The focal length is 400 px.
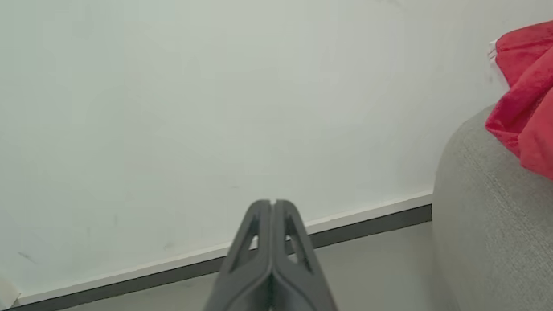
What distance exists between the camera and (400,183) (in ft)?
2.400

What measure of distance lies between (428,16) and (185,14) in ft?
1.203

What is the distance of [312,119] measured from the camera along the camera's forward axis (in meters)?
0.681

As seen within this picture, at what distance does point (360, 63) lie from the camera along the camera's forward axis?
634mm

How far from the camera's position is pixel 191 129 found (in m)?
0.704

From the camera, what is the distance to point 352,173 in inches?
28.62

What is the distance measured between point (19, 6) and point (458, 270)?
727 millimetres

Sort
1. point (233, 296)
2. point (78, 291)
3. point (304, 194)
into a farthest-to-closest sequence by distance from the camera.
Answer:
point (78, 291) → point (304, 194) → point (233, 296)

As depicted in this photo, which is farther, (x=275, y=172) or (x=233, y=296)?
(x=275, y=172)

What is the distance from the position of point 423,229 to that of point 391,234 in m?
0.061

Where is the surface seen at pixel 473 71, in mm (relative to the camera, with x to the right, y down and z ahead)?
(313, -133, 629)

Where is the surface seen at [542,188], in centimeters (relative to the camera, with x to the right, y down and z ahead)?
(20.0, 2.5, 28.9)

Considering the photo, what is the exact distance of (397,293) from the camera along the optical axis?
0.647 meters

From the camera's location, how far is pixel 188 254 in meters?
0.843

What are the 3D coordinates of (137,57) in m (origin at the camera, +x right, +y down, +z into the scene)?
(-0.229, -0.159, 0.650)

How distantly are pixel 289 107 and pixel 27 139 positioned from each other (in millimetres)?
496

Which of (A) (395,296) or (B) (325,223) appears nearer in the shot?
(A) (395,296)

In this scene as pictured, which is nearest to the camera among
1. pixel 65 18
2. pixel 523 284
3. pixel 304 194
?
pixel 523 284

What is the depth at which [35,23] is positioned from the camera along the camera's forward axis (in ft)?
2.078

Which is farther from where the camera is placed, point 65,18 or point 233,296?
point 65,18

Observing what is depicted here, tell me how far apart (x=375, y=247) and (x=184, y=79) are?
1.565 feet

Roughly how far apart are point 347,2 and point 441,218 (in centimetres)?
34.3

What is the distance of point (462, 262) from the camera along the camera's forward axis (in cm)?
36.6
